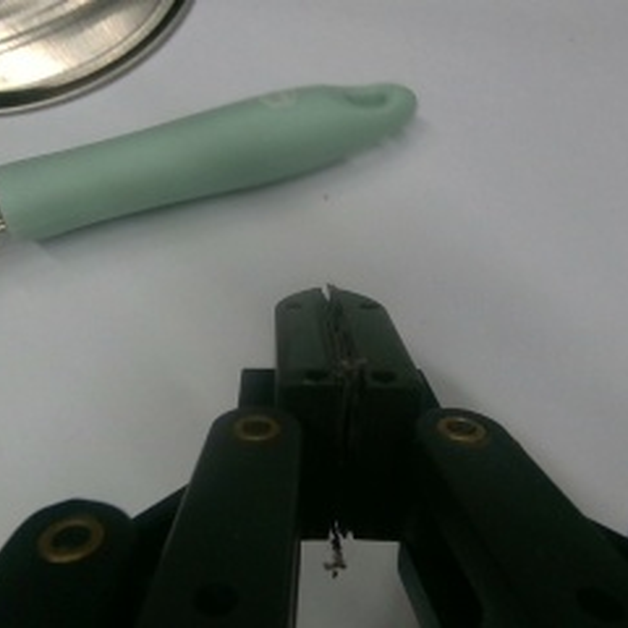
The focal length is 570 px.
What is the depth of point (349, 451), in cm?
8.0
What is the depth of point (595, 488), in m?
0.149
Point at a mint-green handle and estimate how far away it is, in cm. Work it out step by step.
Position in the image: (276, 137)
Endpoints: (196, 115), (216, 191)
Apparent size = √((216 − 196)² + (191 − 115)²) = 79 px
Physical size ≈ 2.3 cm
Depth = focal length × physical size ÷ apparent size = 570 × 2.3 ÷ 79 = 16.6 cm
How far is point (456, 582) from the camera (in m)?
0.064
